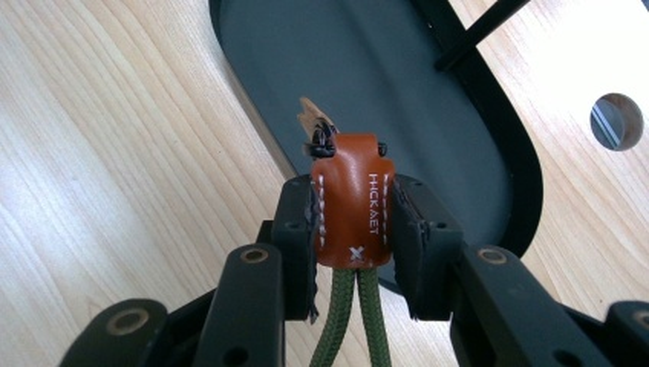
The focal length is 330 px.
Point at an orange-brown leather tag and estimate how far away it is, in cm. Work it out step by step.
Pixel: (352, 176)
Opposite edges: (352, 135), (352, 268)
Span in the image = 268 − 135 = 133 px
Real span ≈ 3.9 cm
Depth = focal length × real span / span in the image = 330 × 3.9 / 133 = 9.7 cm
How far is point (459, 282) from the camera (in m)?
0.07
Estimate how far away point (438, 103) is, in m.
0.26
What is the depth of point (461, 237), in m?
0.07
